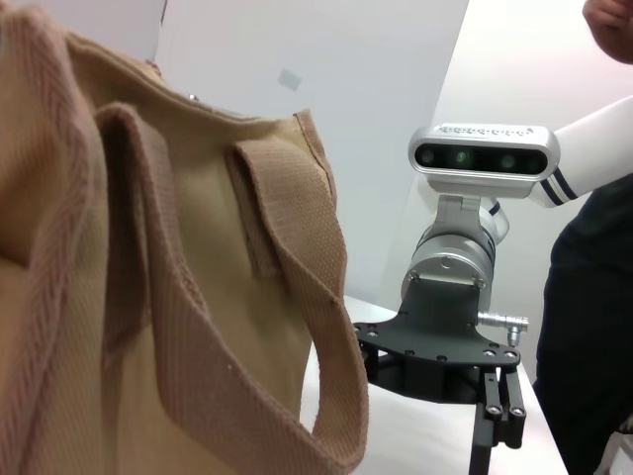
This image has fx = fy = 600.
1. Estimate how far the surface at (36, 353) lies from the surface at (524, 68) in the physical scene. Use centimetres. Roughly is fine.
approximately 196 cm
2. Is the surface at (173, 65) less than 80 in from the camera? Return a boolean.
true
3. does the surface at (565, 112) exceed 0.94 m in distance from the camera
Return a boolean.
true
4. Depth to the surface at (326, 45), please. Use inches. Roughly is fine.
approximately 31 in
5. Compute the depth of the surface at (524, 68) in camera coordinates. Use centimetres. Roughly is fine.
approximately 187 cm
